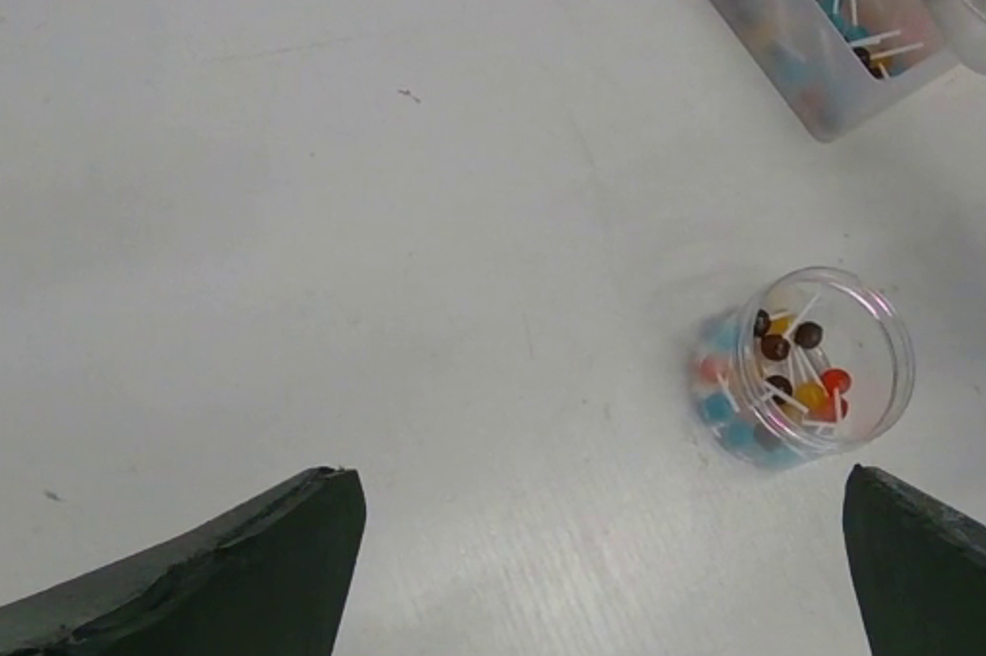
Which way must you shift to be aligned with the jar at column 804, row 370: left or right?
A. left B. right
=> B
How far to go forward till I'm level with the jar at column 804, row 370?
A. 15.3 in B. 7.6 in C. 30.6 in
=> B
